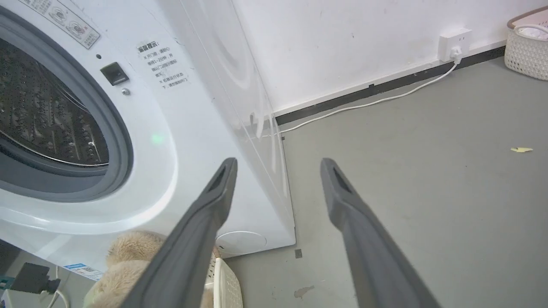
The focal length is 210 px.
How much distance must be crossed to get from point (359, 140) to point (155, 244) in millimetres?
631

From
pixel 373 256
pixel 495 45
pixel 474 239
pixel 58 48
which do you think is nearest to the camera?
pixel 373 256

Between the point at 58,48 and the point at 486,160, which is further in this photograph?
the point at 486,160

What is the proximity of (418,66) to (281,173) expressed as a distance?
2.162ft

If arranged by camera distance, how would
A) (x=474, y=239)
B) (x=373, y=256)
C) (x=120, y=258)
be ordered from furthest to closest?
(x=474, y=239) → (x=120, y=258) → (x=373, y=256)

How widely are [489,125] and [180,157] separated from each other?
2.619 feet

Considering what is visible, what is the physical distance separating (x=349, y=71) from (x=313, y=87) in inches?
5.49

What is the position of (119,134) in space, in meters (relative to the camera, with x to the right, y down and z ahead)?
(-0.211, -0.023, 0.286)

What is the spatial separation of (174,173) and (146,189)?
8.6 cm

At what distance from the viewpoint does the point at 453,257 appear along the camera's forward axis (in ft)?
1.289

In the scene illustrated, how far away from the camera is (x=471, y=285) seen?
0.354 m

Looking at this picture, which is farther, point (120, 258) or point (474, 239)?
point (474, 239)

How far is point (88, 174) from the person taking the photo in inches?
16.42

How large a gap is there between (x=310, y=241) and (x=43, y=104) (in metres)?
0.695

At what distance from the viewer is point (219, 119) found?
0.255 meters

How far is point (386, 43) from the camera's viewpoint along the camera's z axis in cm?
70.3

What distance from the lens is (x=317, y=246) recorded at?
19.52 inches

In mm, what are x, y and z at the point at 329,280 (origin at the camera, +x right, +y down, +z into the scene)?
(122, 274, 435)

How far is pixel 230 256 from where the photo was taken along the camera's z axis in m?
0.505

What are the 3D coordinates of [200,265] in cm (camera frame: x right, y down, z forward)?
(-2.2, 3.5, 6.4)

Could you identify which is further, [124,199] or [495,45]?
[495,45]

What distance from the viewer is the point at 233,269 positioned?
1.690 ft

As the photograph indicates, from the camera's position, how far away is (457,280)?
366 millimetres
